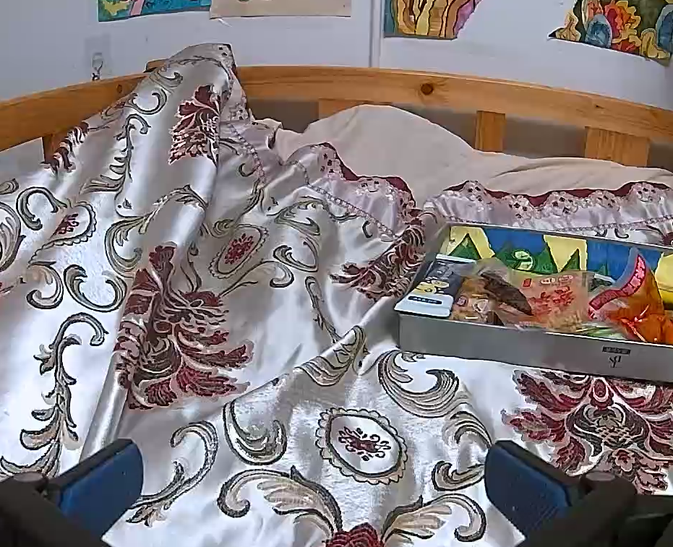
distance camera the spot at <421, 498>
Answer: About 0.295 m
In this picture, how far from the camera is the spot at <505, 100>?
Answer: About 0.809 m
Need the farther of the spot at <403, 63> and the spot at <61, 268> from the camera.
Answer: The spot at <403, 63>
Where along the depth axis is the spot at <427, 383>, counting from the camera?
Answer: About 0.388 m
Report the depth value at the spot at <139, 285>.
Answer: About 0.365 m
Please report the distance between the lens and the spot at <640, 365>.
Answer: About 0.379 m
